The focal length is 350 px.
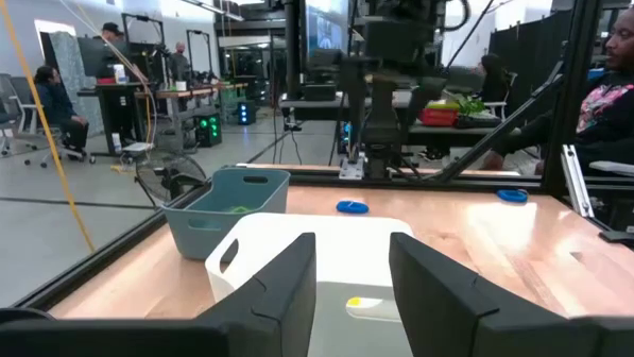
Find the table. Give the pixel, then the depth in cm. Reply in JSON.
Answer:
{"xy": [506, 244], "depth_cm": 50.6}

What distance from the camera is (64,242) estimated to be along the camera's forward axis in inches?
89.83

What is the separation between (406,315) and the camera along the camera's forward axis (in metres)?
0.09

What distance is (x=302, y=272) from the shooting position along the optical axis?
3.04 inches

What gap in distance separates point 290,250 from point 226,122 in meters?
5.42

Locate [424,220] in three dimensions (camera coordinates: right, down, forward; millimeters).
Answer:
(185, 73, 593)

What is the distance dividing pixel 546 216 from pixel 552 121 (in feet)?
0.68

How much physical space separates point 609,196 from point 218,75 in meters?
4.98

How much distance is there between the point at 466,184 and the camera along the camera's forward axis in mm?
729

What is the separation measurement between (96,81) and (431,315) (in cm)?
433.8

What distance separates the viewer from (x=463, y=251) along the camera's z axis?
0.49 meters

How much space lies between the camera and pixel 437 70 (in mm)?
354

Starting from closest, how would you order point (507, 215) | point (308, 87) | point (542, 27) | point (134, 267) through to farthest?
point (134, 267), point (507, 215), point (308, 87), point (542, 27)

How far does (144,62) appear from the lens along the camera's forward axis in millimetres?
3829

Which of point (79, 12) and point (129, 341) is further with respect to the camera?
point (79, 12)

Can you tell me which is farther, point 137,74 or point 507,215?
point 137,74

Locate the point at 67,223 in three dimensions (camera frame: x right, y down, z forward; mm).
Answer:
(-1882, 341, 2564)

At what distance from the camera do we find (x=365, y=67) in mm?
369
